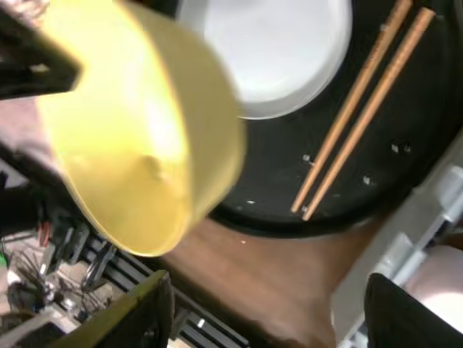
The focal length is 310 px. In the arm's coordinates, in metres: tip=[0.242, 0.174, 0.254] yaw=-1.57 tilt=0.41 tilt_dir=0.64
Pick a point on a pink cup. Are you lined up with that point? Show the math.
Pink cup: at (449, 296)
Going straight down, the gripper lands at: (323, 182)
Gap right in the picture ≈ 0.101 m
Gap up in the picture ≈ -0.067 m
Picture right, in the arm's axes = (cos(yaw), sin(yaw)) = (cos(-1.57), sin(-1.57)) = (0.001, -1.000)
Picture up, in the arm's axes = (-sin(yaw), cos(yaw)) = (1.000, 0.001)
Move = gap right · picture right + gap up · picture up = 0.101 · (0.001, -1.000) + (-0.067) · (1.000, 0.001) = (-0.067, -0.101) m
New position = tip + move = (0.242, 0.174) + (-0.067, -0.101) = (0.175, 0.073) m
Length of the move = √((-0.067)² + (-0.101)²) = 0.121 m
Lined up (within 0.02 m)? 0.121 ≥ 0.02, so no
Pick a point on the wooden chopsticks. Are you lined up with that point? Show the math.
Wooden chopsticks: at (367, 111)
Going straight down, the gripper lands at: (323, 182)
Gap right in the picture ≈ 0.044 m
Gap up in the picture ≈ 0.075 m
Picture right, in the arm's axes = (cos(yaw), sin(yaw)) = (cos(-1.57), sin(-1.57)) = (0.001, -1.000)
Picture up, in the arm's axes = (-sin(yaw), cos(yaw)) = (1.000, 0.001)
Move = gap right · picture right + gap up · picture up = 0.044 · (0.001, -1.000) + 0.075 · (1.000, 0.001) = (0.075, -0.044) m
New position = tip + move = (0.242, 0.174) + (0.075, -0.044) = (0.317, 0.130) m
Length of the move = √(0.075² + (-0.044)²) = 0.087 m
Lined up (within 0.02 m)? 0.087 ≥ 0.02, so no
